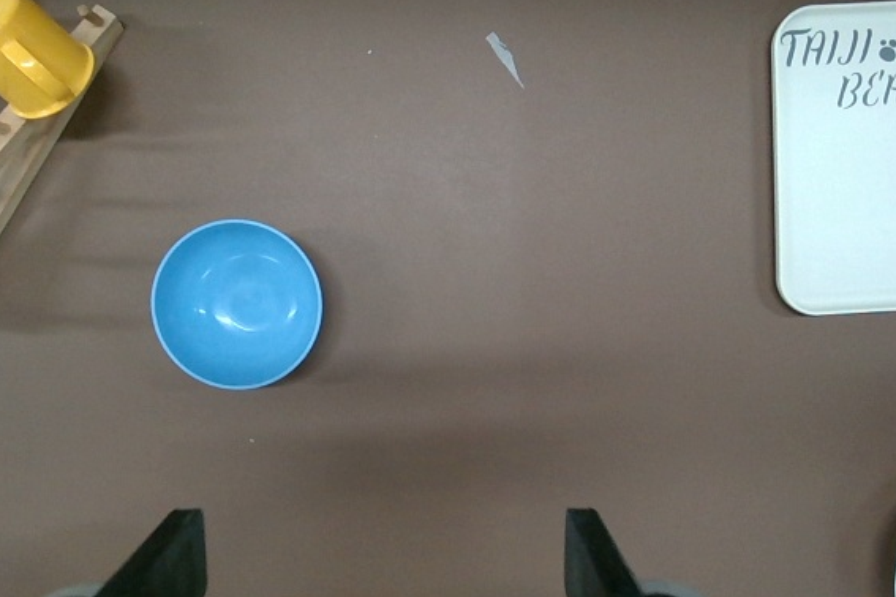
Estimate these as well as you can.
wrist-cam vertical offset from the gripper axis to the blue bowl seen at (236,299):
up 0.024 m
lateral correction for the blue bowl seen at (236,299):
left
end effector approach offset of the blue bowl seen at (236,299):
0.355 m
